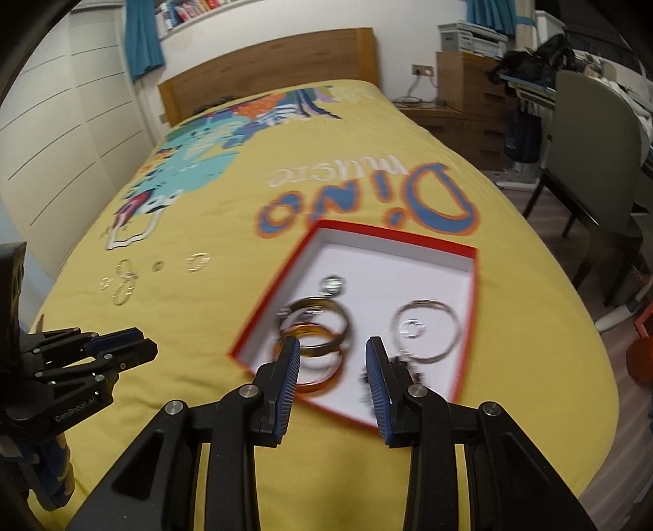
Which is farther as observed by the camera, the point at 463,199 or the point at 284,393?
the point at 463,199

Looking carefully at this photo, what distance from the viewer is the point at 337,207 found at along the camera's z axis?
37.8 centimetres

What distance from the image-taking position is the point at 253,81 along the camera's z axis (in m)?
1.226

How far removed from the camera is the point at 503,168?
1.375 m

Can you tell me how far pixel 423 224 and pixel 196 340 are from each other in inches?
12.98

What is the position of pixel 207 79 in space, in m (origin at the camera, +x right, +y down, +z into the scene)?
(-0.858, -1.369, 1.163)

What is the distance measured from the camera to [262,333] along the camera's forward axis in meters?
0.253

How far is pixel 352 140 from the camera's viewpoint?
0.609 m

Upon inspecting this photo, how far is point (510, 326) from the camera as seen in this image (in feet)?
0.715

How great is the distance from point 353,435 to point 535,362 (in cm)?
19.6

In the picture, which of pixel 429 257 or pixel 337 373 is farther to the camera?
pixel 429 257

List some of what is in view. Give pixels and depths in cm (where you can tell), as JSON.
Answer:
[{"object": "small ring", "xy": [410, 329]}, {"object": "wooden headboard", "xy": [265, 69], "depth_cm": 117.6}, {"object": "wooden nightstand", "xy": [465, 82], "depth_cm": 98.7}, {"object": "silver bangle", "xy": [429, 334]}]

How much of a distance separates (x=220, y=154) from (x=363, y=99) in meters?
0.746

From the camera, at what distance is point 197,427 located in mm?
60

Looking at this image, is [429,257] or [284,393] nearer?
[284,393]

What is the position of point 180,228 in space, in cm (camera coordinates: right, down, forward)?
(-30.0, -9.9, 42.3)

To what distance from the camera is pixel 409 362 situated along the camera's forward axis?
0.712ft

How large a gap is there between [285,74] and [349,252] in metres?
1.610
